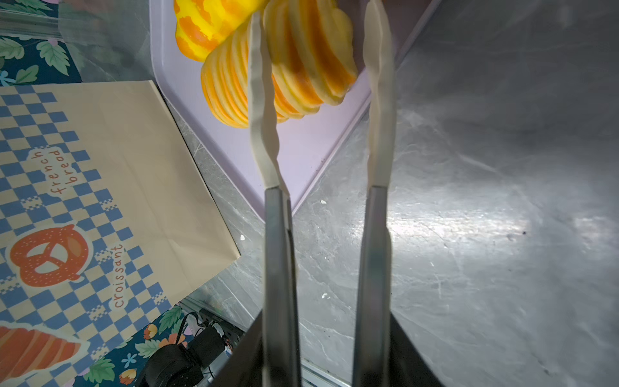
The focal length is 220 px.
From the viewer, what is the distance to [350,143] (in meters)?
0.168

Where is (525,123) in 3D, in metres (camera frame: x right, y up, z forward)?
(0.100, 0.030, 0.109)

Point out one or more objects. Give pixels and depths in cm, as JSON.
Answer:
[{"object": "ribbed long roll", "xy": [308, 60], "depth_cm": 12.2}]

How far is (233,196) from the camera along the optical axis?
0.976ft

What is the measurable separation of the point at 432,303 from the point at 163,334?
33.37 inches

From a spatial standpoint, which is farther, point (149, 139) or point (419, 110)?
point (149, 139)

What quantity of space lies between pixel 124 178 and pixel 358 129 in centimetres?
28.7

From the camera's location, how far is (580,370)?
0.422 feet

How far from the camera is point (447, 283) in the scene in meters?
0.159

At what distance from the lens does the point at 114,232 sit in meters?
0.242

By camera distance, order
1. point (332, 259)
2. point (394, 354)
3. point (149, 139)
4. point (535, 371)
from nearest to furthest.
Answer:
point (394, 354) < point (535, 371) < point (332, 259) < point (149, 139)

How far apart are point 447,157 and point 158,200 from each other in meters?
0.326

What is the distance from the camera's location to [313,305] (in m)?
0.269

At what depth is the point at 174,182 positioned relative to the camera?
0.300 metres

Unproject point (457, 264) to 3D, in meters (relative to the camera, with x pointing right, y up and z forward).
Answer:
(0.092, -0.051, 0.151)

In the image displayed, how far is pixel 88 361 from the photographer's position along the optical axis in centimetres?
21.2

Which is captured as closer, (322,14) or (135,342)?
(322,14)

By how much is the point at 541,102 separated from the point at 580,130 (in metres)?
0.020
